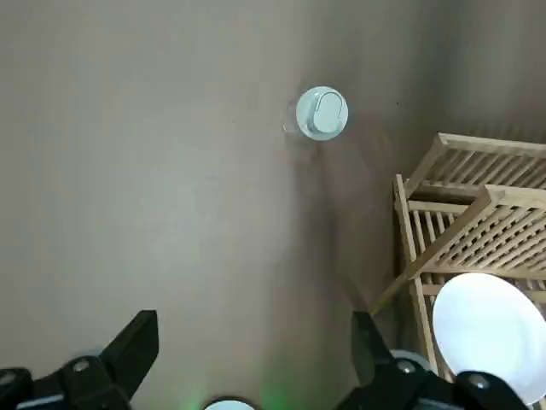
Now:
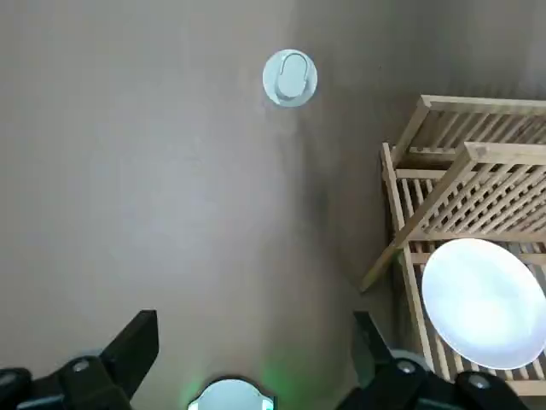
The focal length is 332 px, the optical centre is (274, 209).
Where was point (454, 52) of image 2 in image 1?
[467, 93]
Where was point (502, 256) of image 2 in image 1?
[510, 292]
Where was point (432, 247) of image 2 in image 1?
[442, 279]
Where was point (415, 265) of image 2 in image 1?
[426, 296]
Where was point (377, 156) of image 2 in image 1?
[390, 187]
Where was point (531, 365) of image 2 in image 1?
[538, 403]
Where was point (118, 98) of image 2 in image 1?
[143, 116]
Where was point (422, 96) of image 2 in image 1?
[439, 135]
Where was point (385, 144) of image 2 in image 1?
[398, 176]
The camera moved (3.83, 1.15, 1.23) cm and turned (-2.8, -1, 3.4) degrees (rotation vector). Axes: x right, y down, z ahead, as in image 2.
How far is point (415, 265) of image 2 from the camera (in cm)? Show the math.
Same point in image 1: (426, 296)
Lens distortion: small
Without the rotation = (426, 296) rotated by (2.8, 1, -3.4) degrees = (436, 270)
Shift in x = 436 - 415 = 21 px
Pixels from centre = 436 - 274 = 162 px
Depth = (focal length * move right - pixels from centre * move ahead) / shift = (332 * 3.83 - 162 * 1.23) / 21 = (1271.56 - 199.26) / 21 = 1072.3 / 21 = 51.1 cm
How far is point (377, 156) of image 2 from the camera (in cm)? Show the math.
Same point in image 1: (390, 187)
Lens distortion: small
Without the rotation = (390, 187) rotated by (2.8, 1, -3.4) degrees = (395, 163)
Shift in x = 395 - 377 = 18 px
Pixels from centre = 395 - 274 = 121 px
Depth = (focal length * move right - pixels from centre * move ahead) / shift = (332 * 3.83 - 121 * 1.23) / 18 = (1271.56 - 148.83) / 18 = 1122.73 / 18 = 62.4 cm
